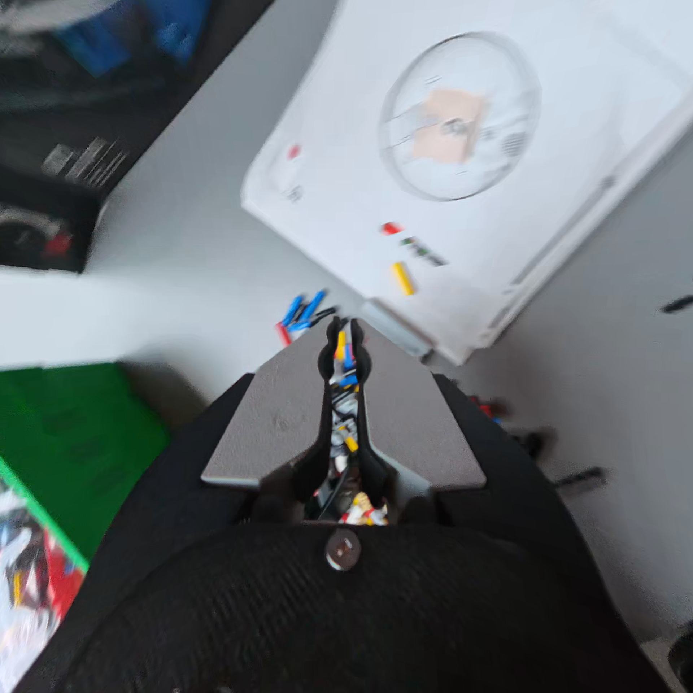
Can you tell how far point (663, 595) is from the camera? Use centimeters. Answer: 19.9
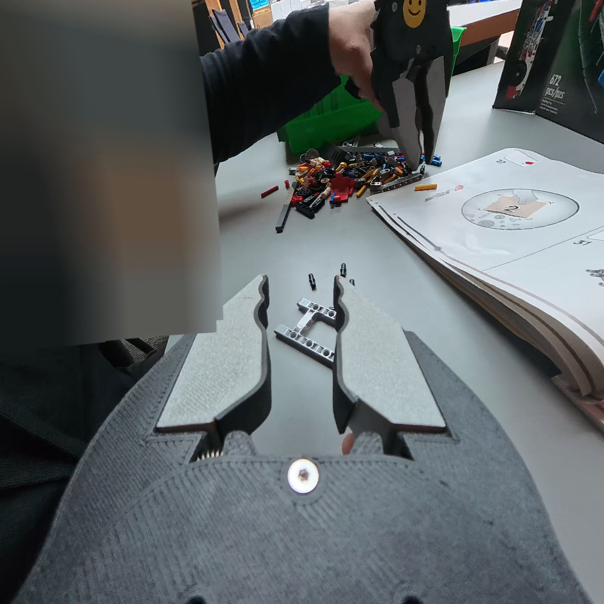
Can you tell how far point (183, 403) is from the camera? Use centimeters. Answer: 6.7
